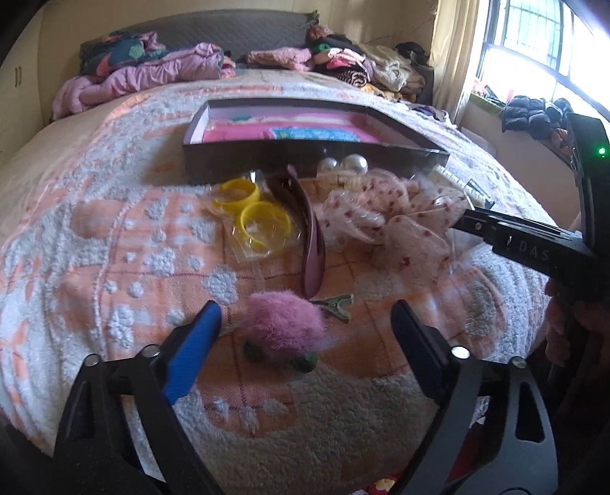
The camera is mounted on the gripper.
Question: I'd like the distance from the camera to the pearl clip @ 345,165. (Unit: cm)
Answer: about 18.5 cm

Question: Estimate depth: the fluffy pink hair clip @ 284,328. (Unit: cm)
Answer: about 9.1 cm

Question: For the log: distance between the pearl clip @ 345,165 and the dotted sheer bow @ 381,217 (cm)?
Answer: about 6.2 cm

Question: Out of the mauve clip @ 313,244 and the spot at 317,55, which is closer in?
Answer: the mauve clip @ 313,244

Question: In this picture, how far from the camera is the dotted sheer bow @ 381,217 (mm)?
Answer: about 149 mm

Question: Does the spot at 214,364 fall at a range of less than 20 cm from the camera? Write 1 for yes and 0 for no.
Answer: 1

